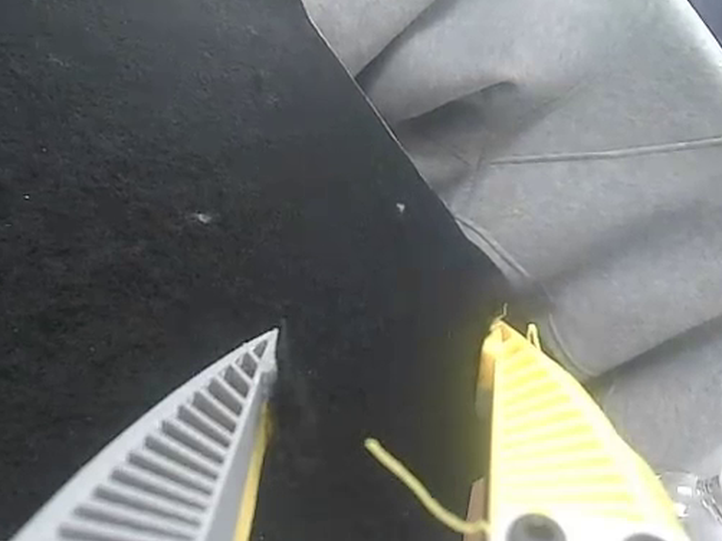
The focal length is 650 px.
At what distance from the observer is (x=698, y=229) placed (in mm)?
555

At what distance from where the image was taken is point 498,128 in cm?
60.2

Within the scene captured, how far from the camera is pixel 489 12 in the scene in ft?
1.85

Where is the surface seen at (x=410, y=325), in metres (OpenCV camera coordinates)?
(0.027, 0.030, 0.356)

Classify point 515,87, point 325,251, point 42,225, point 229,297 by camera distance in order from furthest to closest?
1. point 515,87
2. point 325,251
3. point 229,297
4. point 42,225

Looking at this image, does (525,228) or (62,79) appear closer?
(62,79)

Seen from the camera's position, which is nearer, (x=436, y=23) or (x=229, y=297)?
(x=229, y=297)

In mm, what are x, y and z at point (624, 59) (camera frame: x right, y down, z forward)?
(211, -169, 516)

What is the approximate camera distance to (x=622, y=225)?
577 mm

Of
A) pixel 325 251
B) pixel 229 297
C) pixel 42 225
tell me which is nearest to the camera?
pixel 42 225

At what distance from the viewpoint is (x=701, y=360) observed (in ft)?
2.00

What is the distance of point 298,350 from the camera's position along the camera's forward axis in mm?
284

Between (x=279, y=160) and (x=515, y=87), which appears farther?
(x=515, y=87)

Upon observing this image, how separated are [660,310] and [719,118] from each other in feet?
0.59

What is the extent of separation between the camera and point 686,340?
61.3cm

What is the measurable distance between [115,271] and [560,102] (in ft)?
1.46

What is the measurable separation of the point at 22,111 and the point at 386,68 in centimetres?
43.5

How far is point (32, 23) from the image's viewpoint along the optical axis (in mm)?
265

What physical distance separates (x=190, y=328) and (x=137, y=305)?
0.02 meters

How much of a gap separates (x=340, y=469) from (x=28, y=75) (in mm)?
199

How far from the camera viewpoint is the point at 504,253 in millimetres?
621

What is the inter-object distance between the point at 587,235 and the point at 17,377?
0.51 meters

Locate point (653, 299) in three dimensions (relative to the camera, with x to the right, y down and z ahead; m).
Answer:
(0.265, 0.026, 0.594)
